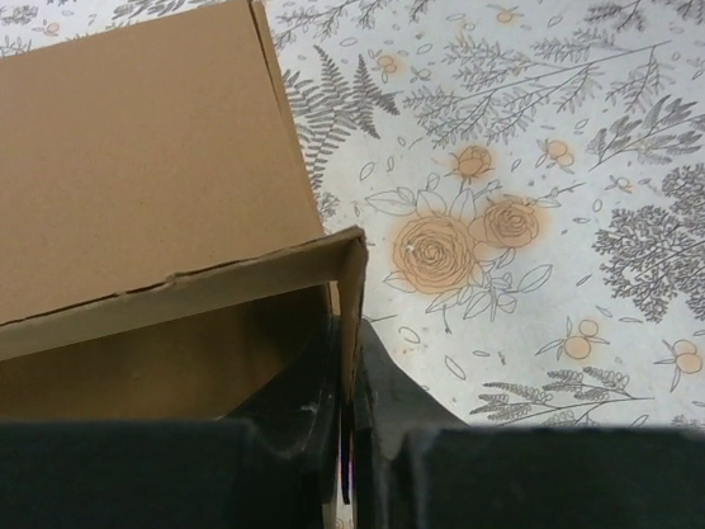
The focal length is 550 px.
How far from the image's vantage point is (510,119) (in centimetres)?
29.7

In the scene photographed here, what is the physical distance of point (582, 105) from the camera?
29.8 centimetres

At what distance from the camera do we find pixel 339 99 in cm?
30.8

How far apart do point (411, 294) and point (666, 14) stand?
0.23m

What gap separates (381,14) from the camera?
33.4cm

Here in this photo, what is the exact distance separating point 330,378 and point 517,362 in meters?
0.16

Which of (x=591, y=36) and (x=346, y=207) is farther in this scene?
(x=591, y=36)

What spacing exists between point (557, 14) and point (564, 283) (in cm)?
17.4

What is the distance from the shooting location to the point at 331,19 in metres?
0.33

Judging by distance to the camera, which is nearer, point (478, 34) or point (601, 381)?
point (601, 381)

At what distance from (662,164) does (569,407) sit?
0.455ft

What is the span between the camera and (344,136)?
0.30m

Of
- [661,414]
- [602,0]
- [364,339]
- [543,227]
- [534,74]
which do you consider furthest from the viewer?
[602,0]

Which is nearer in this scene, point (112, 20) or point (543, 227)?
point (543, 227)

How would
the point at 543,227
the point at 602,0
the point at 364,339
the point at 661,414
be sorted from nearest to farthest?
the point at 364,339
the point at 661,414
the point at 543,227
the point at 602,0

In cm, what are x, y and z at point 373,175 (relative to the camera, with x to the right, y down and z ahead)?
(1.1, -4.6, 28.7)

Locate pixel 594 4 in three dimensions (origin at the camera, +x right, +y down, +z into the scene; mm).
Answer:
(145, -157, 328)

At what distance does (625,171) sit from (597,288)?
6.8cm

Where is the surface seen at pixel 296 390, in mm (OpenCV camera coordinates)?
(-10, 22, 94)

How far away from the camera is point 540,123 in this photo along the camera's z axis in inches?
11.60

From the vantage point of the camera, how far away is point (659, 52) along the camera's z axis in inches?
12.22

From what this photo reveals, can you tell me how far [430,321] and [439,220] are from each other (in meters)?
0.05

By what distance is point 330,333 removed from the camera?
130 mm
